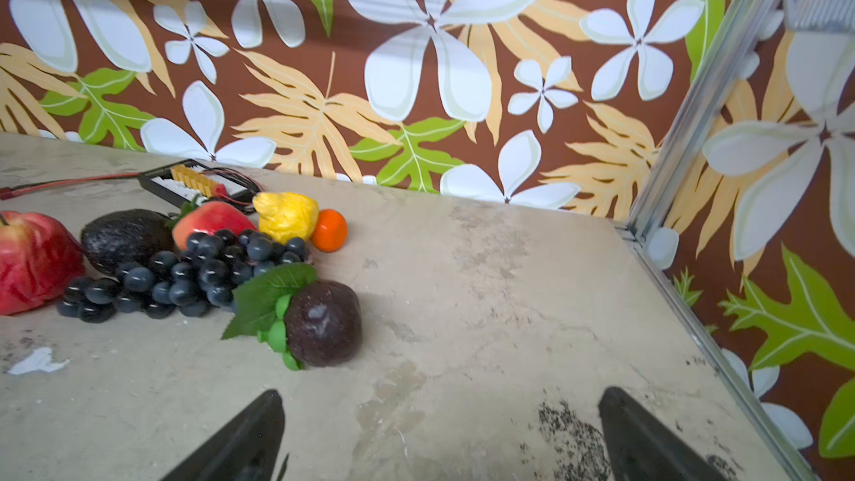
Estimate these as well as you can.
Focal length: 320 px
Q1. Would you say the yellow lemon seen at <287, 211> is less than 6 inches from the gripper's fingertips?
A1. no

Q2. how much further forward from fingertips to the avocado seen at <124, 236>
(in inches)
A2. 6.7 inches

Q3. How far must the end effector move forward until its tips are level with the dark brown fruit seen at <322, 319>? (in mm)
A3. 108 millimetres

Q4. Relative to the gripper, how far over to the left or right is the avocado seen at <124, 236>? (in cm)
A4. left by 26.6 centimetres

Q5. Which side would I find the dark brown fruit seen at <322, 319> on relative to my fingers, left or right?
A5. left

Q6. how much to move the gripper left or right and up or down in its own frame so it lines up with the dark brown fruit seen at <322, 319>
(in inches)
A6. left by 3.2 inches / down by 2.5 inches

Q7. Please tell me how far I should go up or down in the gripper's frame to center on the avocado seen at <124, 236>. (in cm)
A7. down by 3.8 centimetres

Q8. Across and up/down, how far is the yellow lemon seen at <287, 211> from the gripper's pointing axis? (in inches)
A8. left by 5.6 inches / down by 1.3 inches

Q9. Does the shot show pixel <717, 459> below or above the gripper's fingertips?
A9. below

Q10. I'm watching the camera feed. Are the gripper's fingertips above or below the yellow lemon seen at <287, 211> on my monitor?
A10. below

